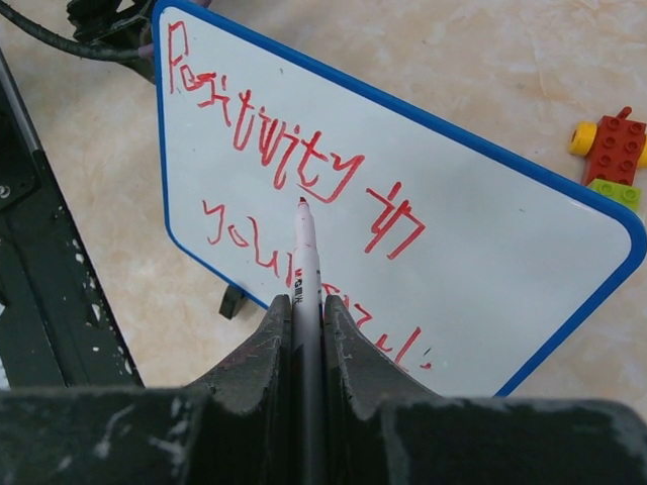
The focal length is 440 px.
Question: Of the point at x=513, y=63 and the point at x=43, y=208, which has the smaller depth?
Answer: point at x=513, y=63

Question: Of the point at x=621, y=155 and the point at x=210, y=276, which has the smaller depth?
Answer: point at x=621, y=155

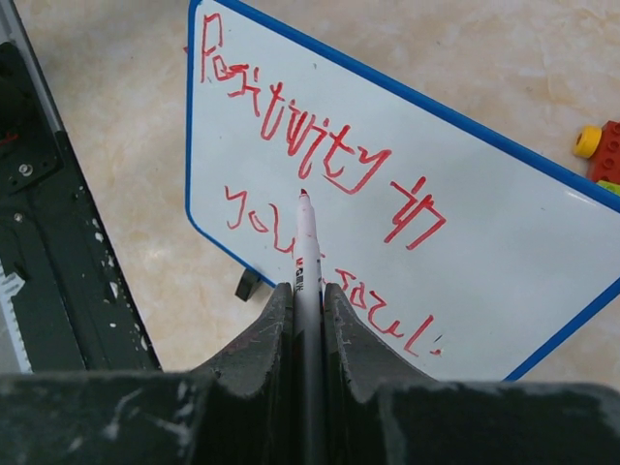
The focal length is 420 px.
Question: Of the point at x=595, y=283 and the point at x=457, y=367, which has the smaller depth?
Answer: point at x=595, y=283

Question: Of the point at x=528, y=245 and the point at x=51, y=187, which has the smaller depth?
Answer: point at x=528, y=245

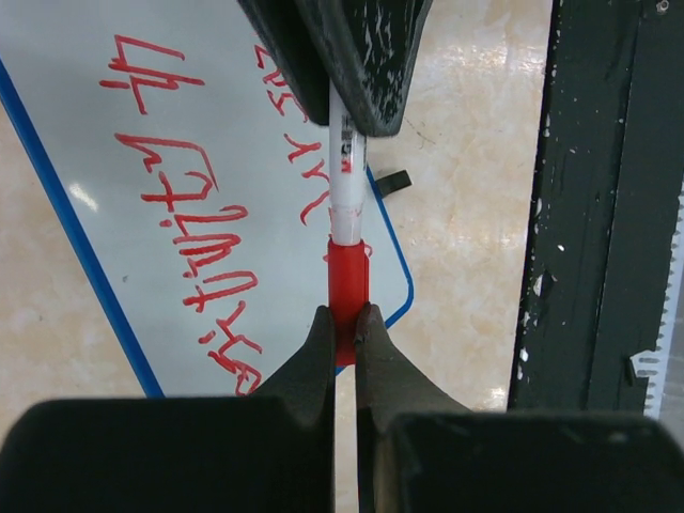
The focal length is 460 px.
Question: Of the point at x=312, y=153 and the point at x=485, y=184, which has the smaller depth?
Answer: point at x=312, y=153

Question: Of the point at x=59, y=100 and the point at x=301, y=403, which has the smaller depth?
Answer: point at x=301, y=403

